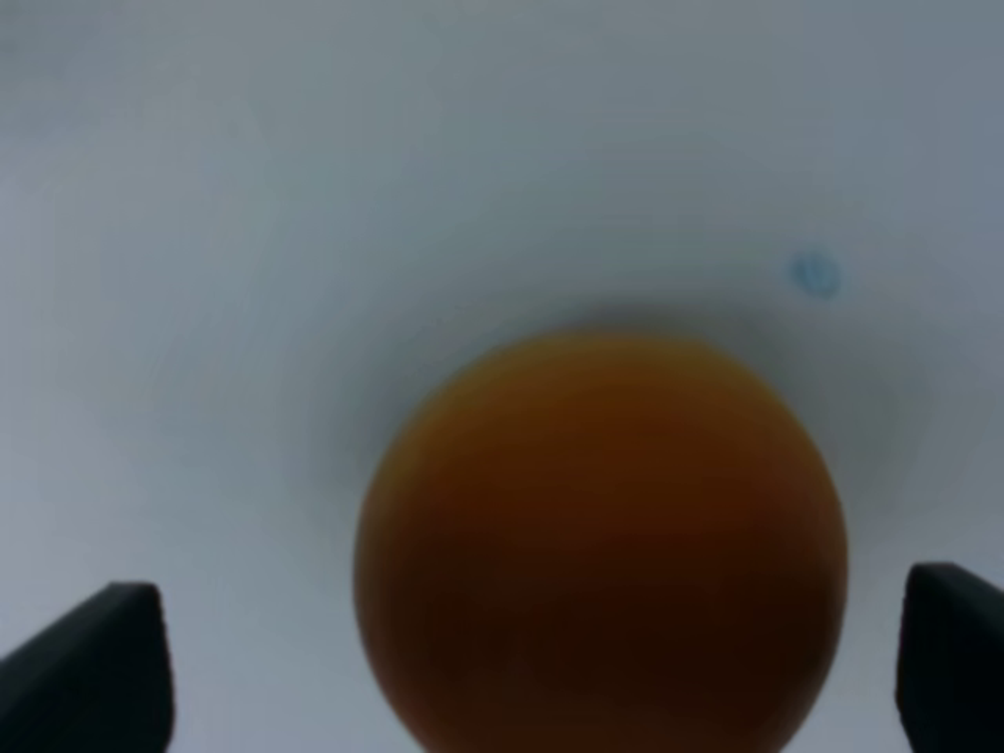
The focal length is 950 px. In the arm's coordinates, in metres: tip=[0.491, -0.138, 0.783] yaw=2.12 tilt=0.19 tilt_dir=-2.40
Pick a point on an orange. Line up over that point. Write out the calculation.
Orange: pixel (601, 548)
Where the gripper would land: (525, 614)
Gap right in the picture ≈ 0.010 m
Gap up in the picture ≈ 0.008 m
Picture right, in the arm's axes = (cos(yaw), sin(yaw)) = (cos(2.12), sin(2.12)) = (-0.522, 0.853)
Picture up, in the arm's axes = (-sin(yaw), cos(yaw)) = (-0.853, -0.522)
Move = gap right * picture right + gap up * picture up = 0.010 * (-0.522, 0.853) + 0.008 * (-0.853, -0.522) = (-0.012, 0.004) m
Goal = tip + move = (0.491, -0.138) + (-0.012, 0.004) = (0.479, -0.134) m
Distance to move = sqrt((-0.012)^2 + 0.004^2) = 0.013 m
Lined up before the move (within 0.02 m)? 0.013 < 0.02, so yes
